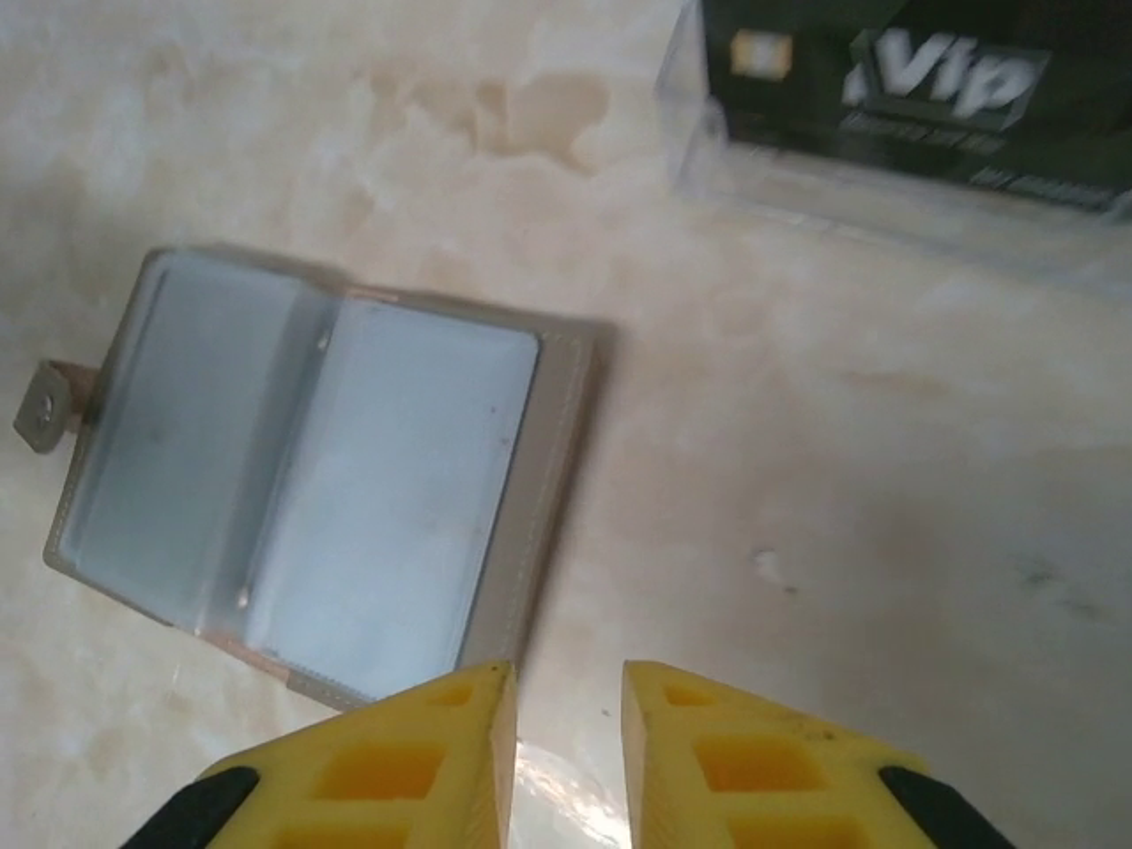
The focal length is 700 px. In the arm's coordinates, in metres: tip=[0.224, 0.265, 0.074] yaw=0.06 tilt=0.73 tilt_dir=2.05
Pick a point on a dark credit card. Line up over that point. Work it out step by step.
Dark credit card: at (920, 80)
Where the gripper would land: (667, 649)
Error right in the image ≈ 0.057 m
Error up in the image ≈ 0.100 m
Image right, in the arm's axes = (cos(yaw), sin(yaw)) = (cos(0.06), sin(0.06)) = (0.998, 0.060)
Image up, in the arm's axes = (-sin(yaw), cos(yaw)) = (-0.060, 0.998)
Move = error right * image right + error up * image up = 0.057 * (0.998, 0.060) + 0.100 * (-0.060, 0.998) = (0.051, 0.103) m
Goal = tip + move = (0.224, 0.265) + (0.051, 0.103) = (0.275, 0.368) m
Distance to move = sqrt(0.051^2 + 0.103^2) = 0.115 m
Lined up already (within 0.02 m)? 0.115 >= 0.02, so no
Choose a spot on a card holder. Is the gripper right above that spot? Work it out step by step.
Card holder: at (321, 487)
Where the gripper would land: (667, 649)
Error right in the image ≈ -0.084 m
Error up in the image ≈ 0.038 m
Image right, in the arm's axes = (cos(yaw), sin(yaw)) = (cos(0.06), sin(0.06)) = (0.998, 0.060)
Image up, in the arm's axes = (-sin(yaw), cos(yaw)) = (-0.060, 0.998)
Move = error right * image right + error up * image up = -0.084 * (0.998, 0.060) + 0.038 * (-0.060, 0.998) = (-0.086, 0.033) m
Goal = tip + move = (0.224, 0.265) + (-0.086, 0.033) = (0.138, 0.298) m
Distance to move = sqrt((-0.086)^2 + 0.033^2) = 0.092 m
Lined up (within 0.02 m)? 0.092 >= 0.02, so no
